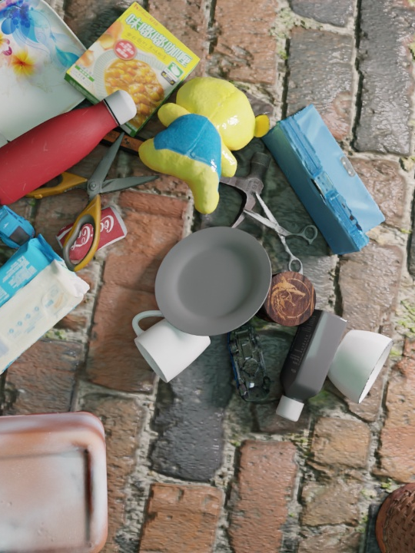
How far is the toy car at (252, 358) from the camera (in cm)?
109.4
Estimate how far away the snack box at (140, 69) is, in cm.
105.8
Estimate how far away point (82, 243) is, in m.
1.02
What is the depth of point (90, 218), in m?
1.01
